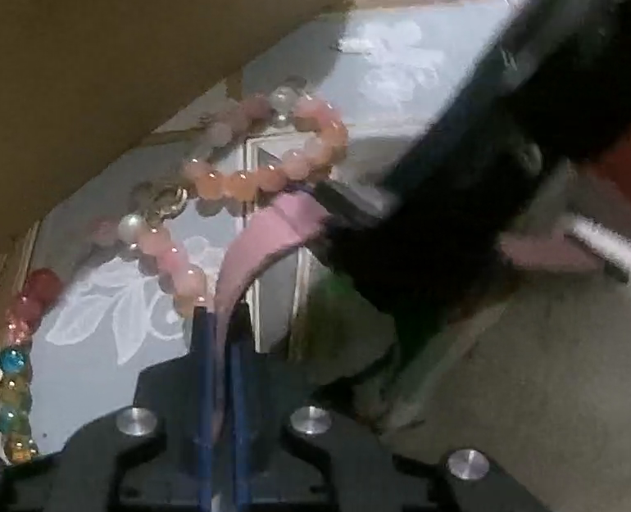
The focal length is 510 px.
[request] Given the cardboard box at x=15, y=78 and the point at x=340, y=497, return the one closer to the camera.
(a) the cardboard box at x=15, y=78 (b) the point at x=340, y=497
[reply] b
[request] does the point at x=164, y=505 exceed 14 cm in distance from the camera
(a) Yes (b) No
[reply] b
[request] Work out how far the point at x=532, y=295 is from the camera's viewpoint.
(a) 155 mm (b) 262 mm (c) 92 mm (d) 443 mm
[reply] a
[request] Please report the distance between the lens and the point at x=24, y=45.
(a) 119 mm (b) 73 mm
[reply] a
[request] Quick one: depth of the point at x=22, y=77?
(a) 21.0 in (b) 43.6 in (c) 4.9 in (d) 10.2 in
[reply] c
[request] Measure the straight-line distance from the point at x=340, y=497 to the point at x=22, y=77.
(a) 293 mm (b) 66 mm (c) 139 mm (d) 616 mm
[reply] c
